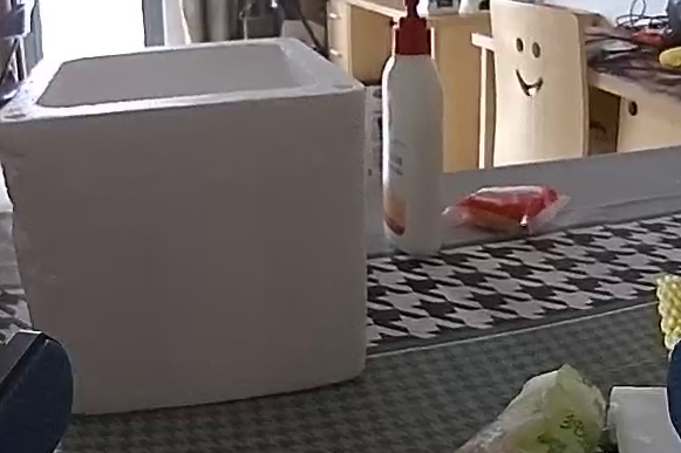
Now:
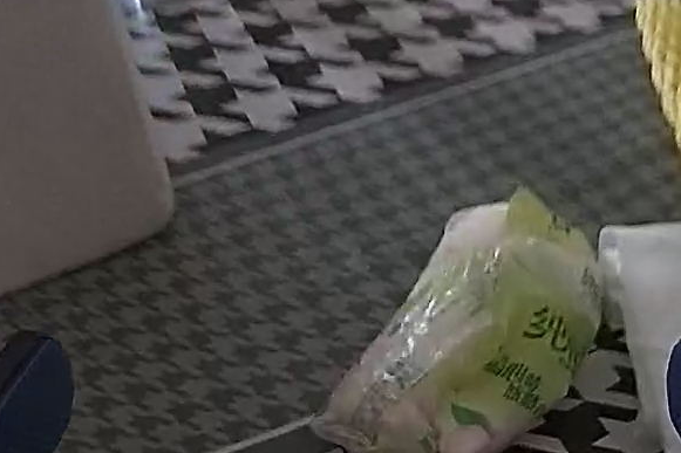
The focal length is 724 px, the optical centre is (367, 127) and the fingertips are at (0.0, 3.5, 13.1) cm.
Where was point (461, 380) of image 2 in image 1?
[524, 441]
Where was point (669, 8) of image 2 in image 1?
[678, 284]
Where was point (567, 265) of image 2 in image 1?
[588, 395]
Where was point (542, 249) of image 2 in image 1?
[575, 385]
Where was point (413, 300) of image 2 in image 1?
[502, 414]
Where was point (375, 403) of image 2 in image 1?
[480, 448]
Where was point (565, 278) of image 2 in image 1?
[586, 401]
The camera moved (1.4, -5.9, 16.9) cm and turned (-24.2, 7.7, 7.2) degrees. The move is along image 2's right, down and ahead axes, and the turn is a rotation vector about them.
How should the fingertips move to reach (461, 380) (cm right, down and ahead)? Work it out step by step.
Match in image 1: (524, 441)
Lens distortion: too large to triangulate
Depth by eye: about 15.5 cm
Right of the camera: about 2.1 cm
Down from the camera: about 5.7 cm
Offset = (right, down, depth) - fingertips = (2.1, 5.7, 15.5) - (0.0, 3.5, 13.1) = (2.1, 2.2, 2.4) cm
Between the fingers? no
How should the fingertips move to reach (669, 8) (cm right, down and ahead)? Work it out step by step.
Match in image 1: (678, 284)
Lens distortion: too large to triangulate
Depth by eye: about 28.3 cm
Right of the camera: about 12.7 cm
Down from the camera: about -5.0 cm
Offset = (right, down, depth) - fingertips = (12.7, -5.0, 28.3) - (0.0, 3.5, 13.1) = (12.7, -8.5, 15.2) cm
Between the fingers? no
